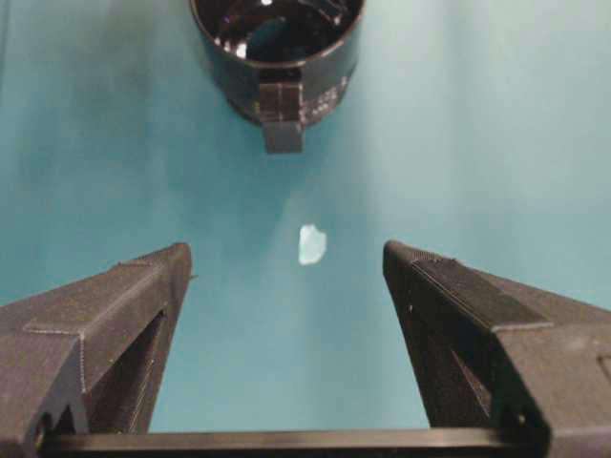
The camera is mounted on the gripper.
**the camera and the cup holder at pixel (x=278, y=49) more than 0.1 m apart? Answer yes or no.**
Yes

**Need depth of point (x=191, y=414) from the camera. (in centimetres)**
26 cm

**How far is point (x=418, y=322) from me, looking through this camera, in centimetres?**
14 cm

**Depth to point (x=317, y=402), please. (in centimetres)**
26 cm

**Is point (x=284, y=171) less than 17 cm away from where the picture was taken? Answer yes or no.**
No

